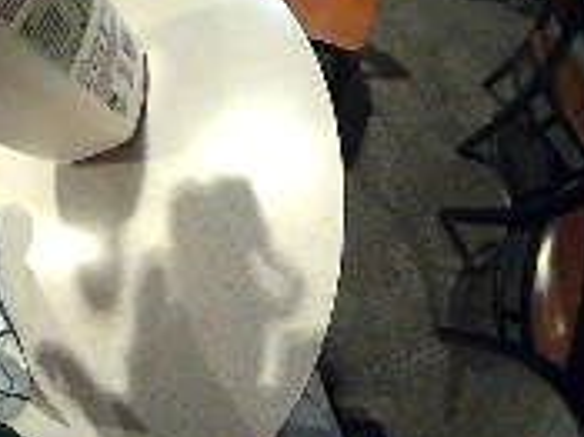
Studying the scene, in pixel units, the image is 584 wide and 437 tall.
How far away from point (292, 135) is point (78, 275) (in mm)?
150

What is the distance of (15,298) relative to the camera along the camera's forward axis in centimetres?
10.7

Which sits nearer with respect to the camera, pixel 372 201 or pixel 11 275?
pixel 11 275

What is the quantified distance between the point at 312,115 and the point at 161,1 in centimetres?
16.7

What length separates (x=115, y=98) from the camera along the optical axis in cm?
9.3

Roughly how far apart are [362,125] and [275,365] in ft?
3.189

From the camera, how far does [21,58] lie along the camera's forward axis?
1.48 inches

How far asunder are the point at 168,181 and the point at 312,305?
0.320 feet

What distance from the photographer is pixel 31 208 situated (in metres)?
0.117

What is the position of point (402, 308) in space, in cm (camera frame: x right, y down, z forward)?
(39.5, 31.7, 87.3)

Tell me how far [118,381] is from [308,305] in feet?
0.378

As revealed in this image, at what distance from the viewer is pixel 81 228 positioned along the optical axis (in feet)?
0.387

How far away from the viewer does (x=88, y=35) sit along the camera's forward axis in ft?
0.215

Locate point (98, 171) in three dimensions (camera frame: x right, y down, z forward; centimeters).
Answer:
(-11.8, -2.6, 12.3)

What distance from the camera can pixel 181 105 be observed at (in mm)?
130

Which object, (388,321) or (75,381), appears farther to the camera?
(388,321)

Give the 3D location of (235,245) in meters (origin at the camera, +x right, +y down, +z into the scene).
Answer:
(-0.027, 0.014, 0.123)

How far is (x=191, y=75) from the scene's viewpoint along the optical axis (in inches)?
5.21

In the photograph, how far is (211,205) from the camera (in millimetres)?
124

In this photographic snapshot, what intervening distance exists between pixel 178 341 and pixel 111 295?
4.6cm
